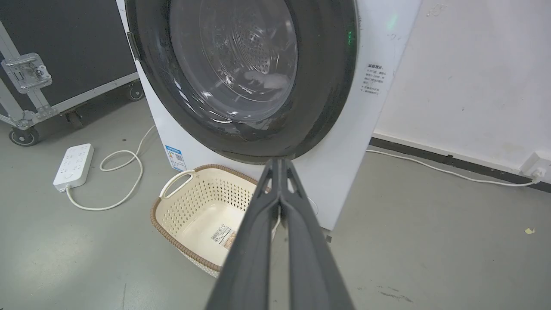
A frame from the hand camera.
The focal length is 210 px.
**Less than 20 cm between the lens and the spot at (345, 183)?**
nope

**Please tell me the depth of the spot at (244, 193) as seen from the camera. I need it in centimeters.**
Around 64 cm.

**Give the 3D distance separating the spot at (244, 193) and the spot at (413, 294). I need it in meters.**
Roughly 0.52 m.

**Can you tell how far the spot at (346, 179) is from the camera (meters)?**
It's roughly 0.48 m from the lens.

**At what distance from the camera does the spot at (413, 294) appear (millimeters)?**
Around 519 mm.

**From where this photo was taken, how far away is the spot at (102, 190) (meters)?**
The depth is 0.75 m.

